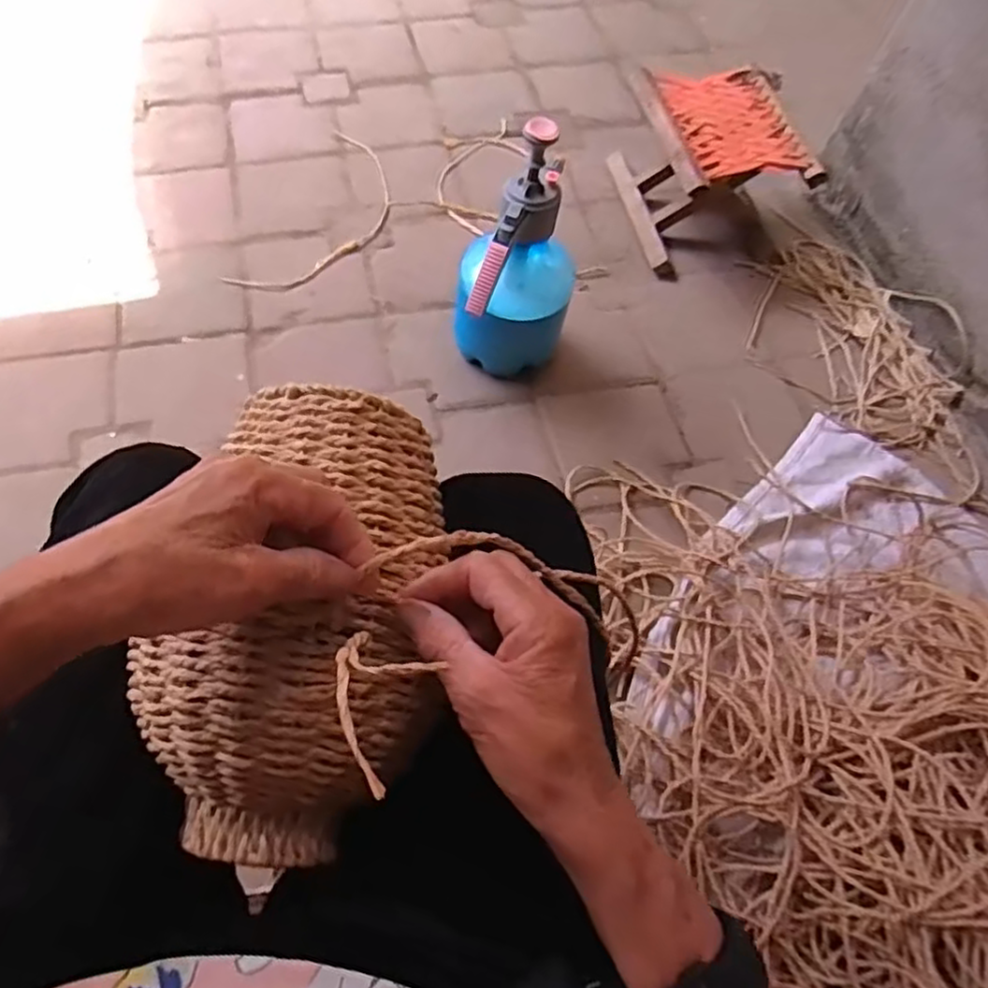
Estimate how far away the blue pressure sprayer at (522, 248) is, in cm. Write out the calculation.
Edge pixels: (557, 124), (486, 373)
Real size ≈ 34.0 cm
Size in pixels = √((557 − 486)² + (373 − 124)²) = 259 px
Focal length ≈ 710 px
Depth = focal length × real size ÷ size in pixels = 710 × 34.0 ÷ 259 = 93.2 cm
